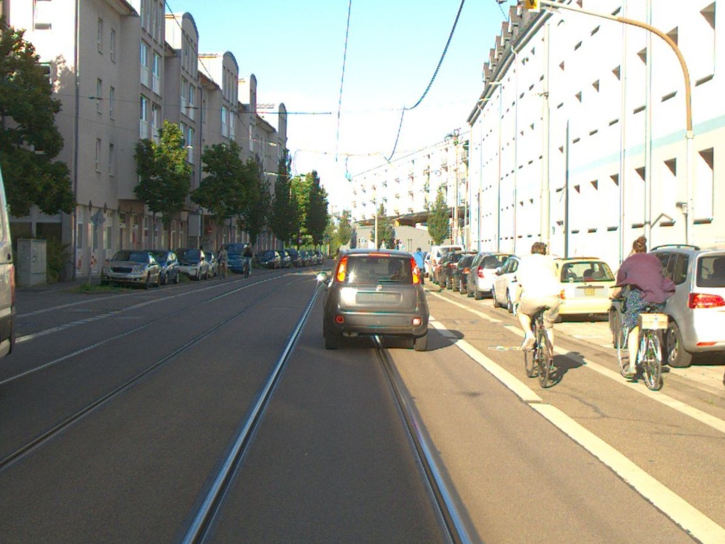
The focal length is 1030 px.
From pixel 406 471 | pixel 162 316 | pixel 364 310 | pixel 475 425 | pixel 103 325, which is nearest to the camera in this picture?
pixel 406 471

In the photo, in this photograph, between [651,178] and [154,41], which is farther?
[154,41]

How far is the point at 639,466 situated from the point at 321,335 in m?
11.3

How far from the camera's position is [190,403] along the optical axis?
10.4 meters

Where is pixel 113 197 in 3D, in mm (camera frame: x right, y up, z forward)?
(-12385, 3559, 51393)

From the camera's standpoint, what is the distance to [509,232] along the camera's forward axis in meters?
51.6

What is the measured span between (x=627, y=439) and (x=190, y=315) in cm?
1595

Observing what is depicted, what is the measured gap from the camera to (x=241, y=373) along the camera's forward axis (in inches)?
503

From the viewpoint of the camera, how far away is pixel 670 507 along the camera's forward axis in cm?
648

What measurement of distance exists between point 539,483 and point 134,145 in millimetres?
47818

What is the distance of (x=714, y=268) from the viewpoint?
1413cm

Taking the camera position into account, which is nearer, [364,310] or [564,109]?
[364,310]

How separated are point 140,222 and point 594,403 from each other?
4963 cm

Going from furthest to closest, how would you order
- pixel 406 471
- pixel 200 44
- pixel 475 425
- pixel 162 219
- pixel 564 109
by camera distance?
pixel 200 44, pixel 162 219, pixel 564 109, pixel 475 425, pixel 406 471

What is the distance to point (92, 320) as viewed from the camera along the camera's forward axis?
21.8 metres

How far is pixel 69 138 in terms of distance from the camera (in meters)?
44.5

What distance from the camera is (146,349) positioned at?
15.9m

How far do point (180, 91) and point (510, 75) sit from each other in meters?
22.3

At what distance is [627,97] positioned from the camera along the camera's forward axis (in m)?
29.6

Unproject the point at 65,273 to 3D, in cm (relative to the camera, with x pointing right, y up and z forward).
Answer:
(-1234, -6, 4306)

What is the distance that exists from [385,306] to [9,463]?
28.4ft

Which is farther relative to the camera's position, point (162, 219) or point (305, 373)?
point (162, 219)

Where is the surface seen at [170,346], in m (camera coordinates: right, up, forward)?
(-3.03, -1.12, 16.27)
